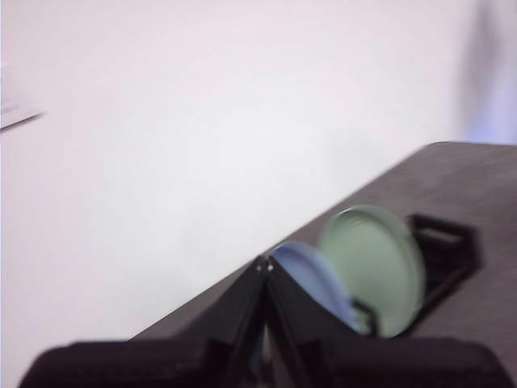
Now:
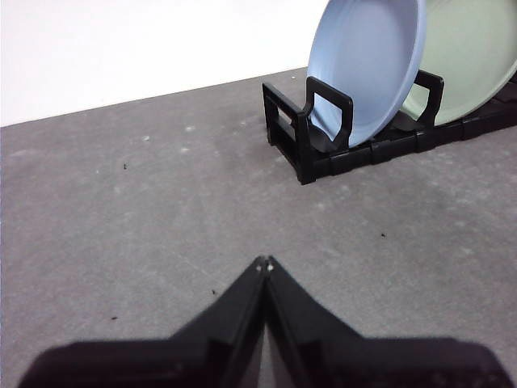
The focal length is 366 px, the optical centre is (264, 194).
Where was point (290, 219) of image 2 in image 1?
out of view
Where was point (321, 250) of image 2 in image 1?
out of view
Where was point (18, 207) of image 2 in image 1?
out of view
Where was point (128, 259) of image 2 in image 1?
out of view
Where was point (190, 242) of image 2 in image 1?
out of view
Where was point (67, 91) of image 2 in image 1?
hidden
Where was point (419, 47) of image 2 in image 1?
hidden
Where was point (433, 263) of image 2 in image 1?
out of view
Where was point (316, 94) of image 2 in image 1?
hidden
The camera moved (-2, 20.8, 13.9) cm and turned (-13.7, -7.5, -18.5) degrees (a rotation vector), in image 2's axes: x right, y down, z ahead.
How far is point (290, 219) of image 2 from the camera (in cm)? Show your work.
In image 1: out of view, so can't triangulate
Depth ≈ 33.7 cm
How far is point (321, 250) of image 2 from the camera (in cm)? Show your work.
In image 1: out of view, so can't triangulate
Depth ≈ 29.8 cm
